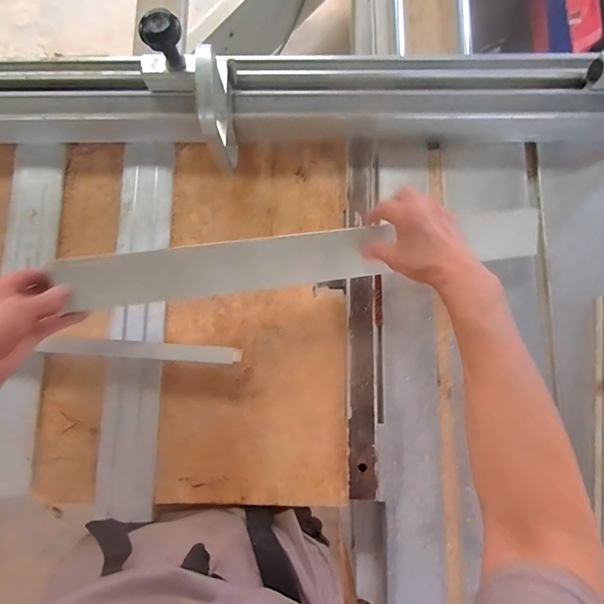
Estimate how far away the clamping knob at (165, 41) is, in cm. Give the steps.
Endpoints: (140, 18), (185, 68)
Physical size: about 8.1 cm
Apparent size = sqrt((185 - 140)^2 + (68 - 18)^2) = 67 px
Focal length: about 400 px
Depth = focal length * physical size / apparent size = 400 * 8.1 / 67 = 48.4 cm
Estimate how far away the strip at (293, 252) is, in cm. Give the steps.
Endpoints: (51, 282), (539, 227)
Physical size: about 60.1 cm
Apparent size = sqrt((539 - 51)^2 + (282 - 227)^2) = 491 px
Depth = focal length * physical size / apparent size = 400 * 60.1 / 491 = 49.0 cm
